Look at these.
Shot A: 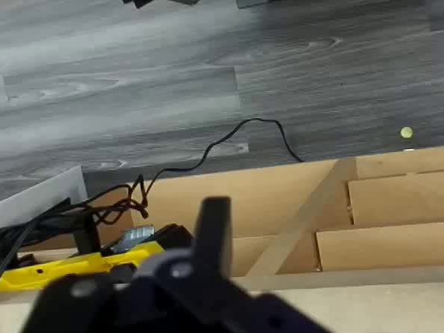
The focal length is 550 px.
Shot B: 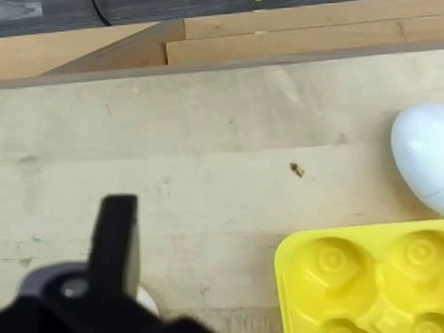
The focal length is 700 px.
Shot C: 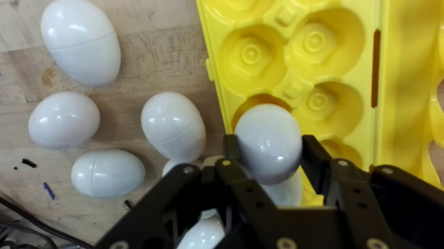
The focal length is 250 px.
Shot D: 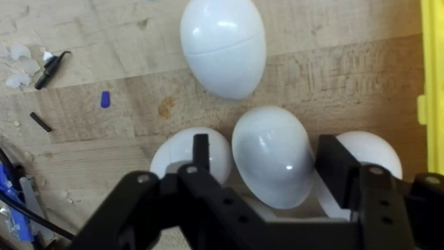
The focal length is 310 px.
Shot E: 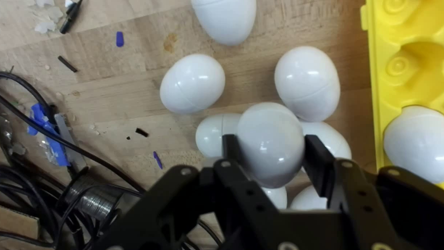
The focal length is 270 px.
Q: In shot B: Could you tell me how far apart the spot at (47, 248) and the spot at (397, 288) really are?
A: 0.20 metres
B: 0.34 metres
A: A
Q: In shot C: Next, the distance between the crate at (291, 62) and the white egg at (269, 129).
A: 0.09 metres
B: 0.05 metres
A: B
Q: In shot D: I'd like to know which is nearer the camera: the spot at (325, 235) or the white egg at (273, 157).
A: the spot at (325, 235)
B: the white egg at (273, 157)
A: A
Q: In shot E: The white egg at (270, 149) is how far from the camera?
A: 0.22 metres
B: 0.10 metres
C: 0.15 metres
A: C
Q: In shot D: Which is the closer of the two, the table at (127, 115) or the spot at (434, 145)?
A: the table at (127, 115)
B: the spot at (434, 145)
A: B
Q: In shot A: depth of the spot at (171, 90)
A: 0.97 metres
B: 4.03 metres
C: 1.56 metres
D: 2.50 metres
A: C
